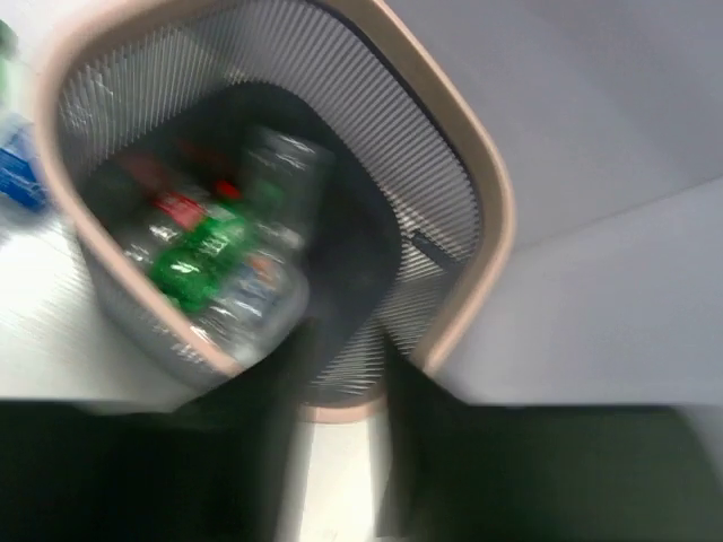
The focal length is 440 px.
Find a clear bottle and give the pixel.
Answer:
[272,226]

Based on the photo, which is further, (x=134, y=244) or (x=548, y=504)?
(x=134, y=244)

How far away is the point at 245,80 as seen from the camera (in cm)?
35.4

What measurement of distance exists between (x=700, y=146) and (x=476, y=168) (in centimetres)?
30.8

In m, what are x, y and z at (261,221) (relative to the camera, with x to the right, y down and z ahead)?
(-0.107, -0.060, 0.471)

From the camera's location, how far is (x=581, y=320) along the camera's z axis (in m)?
0.530

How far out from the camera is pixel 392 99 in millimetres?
344

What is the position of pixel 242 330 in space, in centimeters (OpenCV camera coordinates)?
(-12.4, 5.4, 45.8)

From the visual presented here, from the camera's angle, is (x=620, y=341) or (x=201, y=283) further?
(x=620, y=341)

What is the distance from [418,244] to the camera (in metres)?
0.390

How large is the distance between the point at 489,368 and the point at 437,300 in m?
0.333

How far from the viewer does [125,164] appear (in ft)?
1.051

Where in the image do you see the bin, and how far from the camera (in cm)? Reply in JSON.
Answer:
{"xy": [480, 192], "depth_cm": 34.0}

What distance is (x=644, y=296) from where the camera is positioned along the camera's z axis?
0.478 m

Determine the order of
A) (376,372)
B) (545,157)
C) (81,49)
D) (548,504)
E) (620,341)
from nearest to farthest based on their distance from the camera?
(548,504) → (81,49) → (376,372) → (620,341) → (545,157)

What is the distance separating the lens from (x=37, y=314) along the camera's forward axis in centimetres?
41.0

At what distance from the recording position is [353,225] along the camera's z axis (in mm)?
441

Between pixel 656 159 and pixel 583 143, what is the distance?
0.264 ft

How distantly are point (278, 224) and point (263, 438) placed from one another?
394mm
